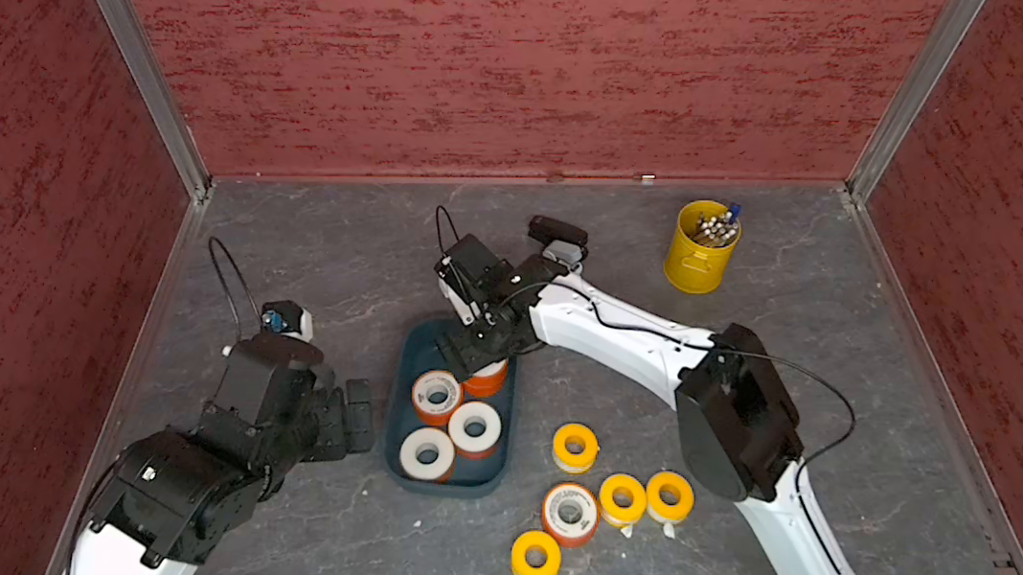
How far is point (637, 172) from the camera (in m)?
1.258
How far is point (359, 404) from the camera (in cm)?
65.3
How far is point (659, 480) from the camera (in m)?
0.877
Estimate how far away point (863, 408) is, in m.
0.963
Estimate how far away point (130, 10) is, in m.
0.997
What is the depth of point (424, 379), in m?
0.961
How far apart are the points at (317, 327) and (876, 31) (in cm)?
94.8
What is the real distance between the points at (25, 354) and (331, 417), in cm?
46.1
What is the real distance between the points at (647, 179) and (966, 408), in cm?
59.8
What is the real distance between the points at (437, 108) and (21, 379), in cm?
68.5
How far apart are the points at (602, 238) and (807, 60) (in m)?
0.418
